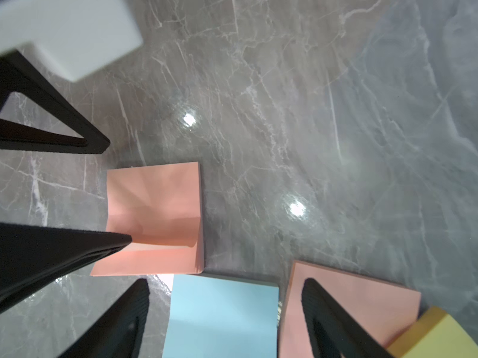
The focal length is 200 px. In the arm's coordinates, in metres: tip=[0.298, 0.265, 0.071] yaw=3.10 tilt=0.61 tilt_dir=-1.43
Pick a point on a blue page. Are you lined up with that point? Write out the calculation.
Blue page: pixel (223, 323)
Where the gripper would land if lowered vertically: (236, 257)
Offset right in the picture ≈ -0.008 m
Offset up in the picture ≈ -0.039 m
Picture right, in the arm's axes = (cos(yaw), sin(yaw)) = (cos(3.10), sin(3.10)) = (-0.999, 0.042)
Picture up, in the arm's axes = (-sin(yaw), cos(yaw)) = (-0.042, -0.999)
Move = offset right × picture right + offset up × picture up = -0.008 × (-0.999, 0.042) + (-0.039) × (-0.042, -0.999) = (0.010, 0.039) m
New position = tip + move = (0.298, 0.265) + (0.010, 0.039) = (0.308, 0.304) m
Length of the move = √(0.010² + 0.039²) = 0.040 m
Lined up (within 0.02 m)? 0.040 ≥ 0.02, so no
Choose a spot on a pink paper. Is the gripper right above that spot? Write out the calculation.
Pink paper: pixel (155, 202)
Where the gripper would land if lowered vertically: (236, 257)
Offset right in the picture ≈ -0.063 m
Offset up in the picture ≈ 0.038 m
Picture right, in the arm's axes = (cos(yaw), sin(yaw)) = (cos(3.10), sin(3.10)) = (-0.999, 0.042)
Picture up, in the arm's axes = (-sin(yaw), cos(yaw)) = (-0.042, -0.999)
Move = offset right × picture right + offset up × picture up = -0.063 × (-0.999, 0.042) + 0.038 × (-0.042, -0.999) = (0.061, -0.041) m
New position = tip + move = (0.298, 0.265) + (0.061, -0.041) = (0.359, 0.224) m
Length of the move = √(0.061² + (-0.041)²) = 0.073 m
Lined up (within 0.02 m)? 0.073 ≥ 0.02, so no
